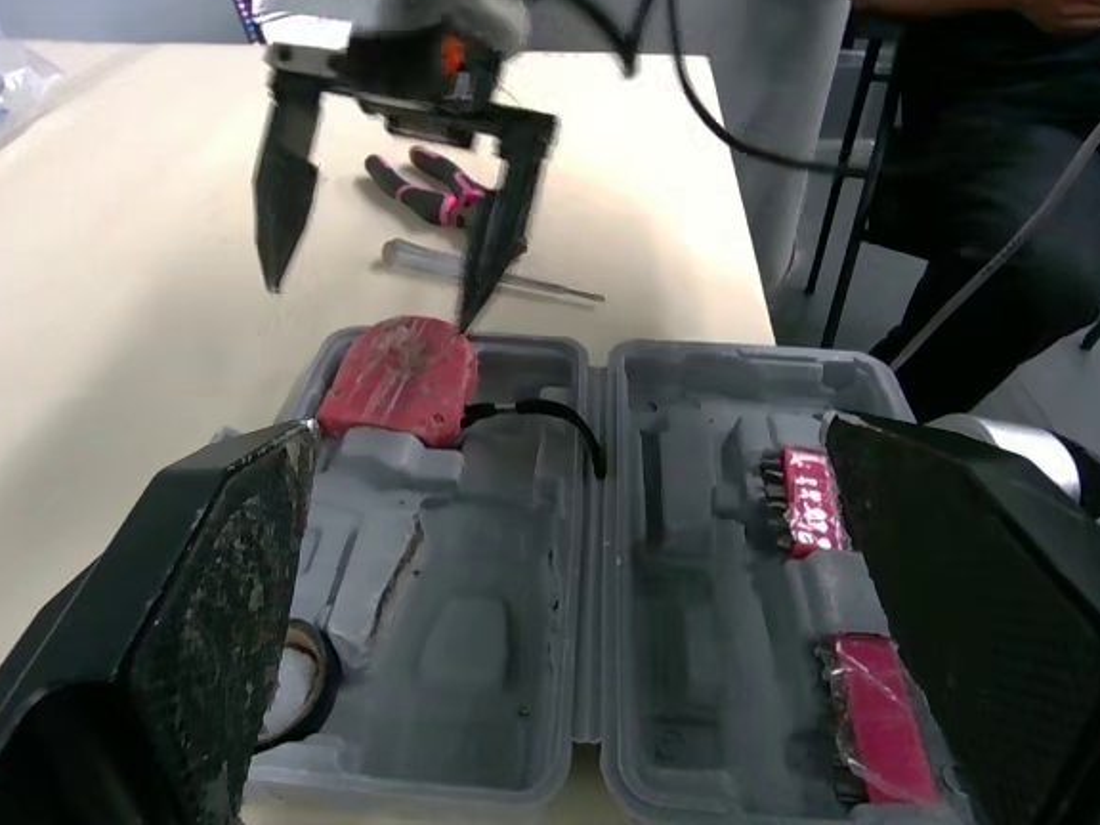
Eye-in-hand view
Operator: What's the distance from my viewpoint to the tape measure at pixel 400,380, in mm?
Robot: 311 mm.
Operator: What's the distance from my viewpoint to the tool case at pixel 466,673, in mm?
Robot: 218 mm.
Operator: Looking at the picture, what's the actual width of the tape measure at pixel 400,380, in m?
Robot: 0.059 m.
